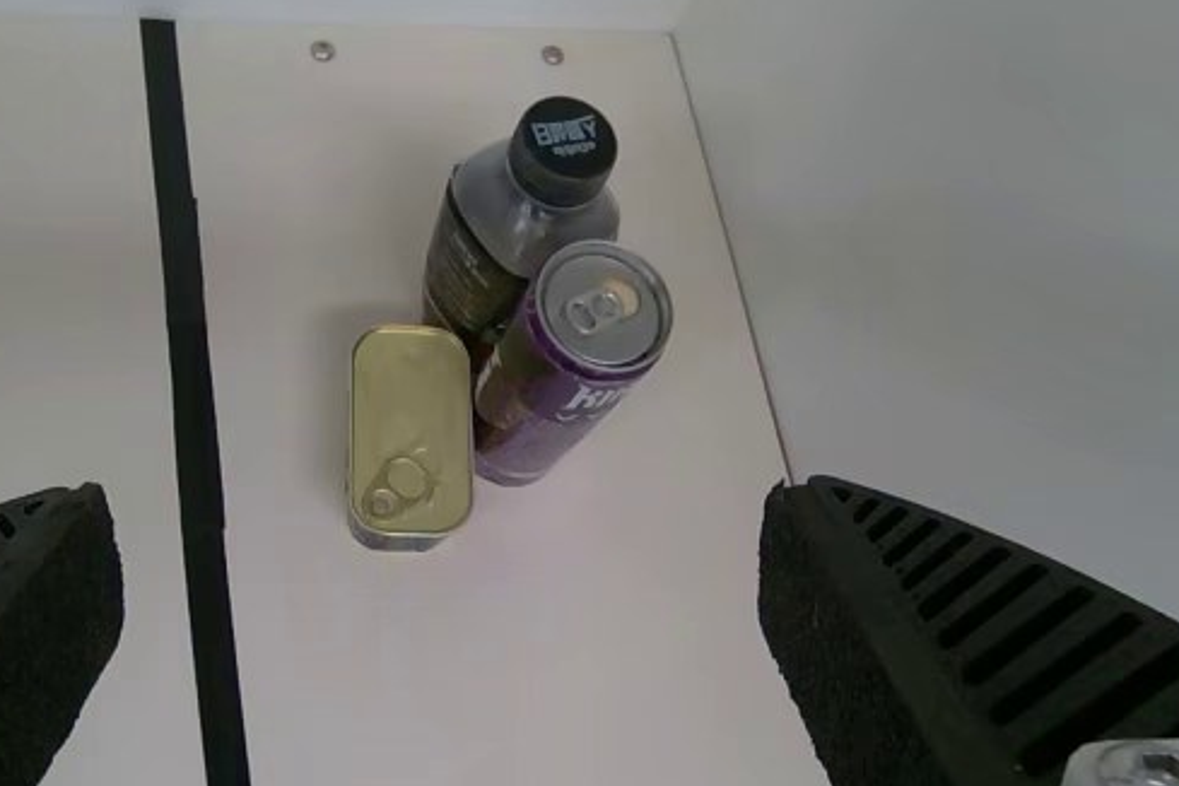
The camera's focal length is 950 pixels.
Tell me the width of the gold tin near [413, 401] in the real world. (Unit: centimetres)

5.5 centimetres

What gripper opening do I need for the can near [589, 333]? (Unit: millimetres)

51 millimetres

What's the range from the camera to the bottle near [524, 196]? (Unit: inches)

14.7 inches

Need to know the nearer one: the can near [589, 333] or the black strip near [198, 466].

the can

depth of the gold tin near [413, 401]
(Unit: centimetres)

43.7 centimetres

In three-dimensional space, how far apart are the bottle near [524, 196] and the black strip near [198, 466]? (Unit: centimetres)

20.3 centimetres

